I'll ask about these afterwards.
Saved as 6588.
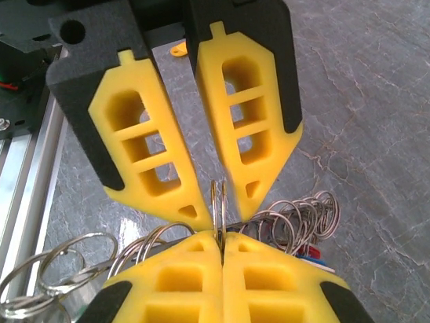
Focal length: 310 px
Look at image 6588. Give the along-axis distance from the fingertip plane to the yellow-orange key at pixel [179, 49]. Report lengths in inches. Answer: 12.2
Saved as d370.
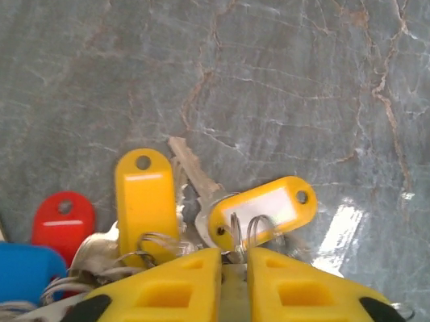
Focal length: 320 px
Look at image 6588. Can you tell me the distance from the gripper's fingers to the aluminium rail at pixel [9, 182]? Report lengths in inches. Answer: 11.5
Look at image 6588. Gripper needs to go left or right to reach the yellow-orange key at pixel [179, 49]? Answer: left
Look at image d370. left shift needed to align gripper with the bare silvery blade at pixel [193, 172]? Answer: Yes.
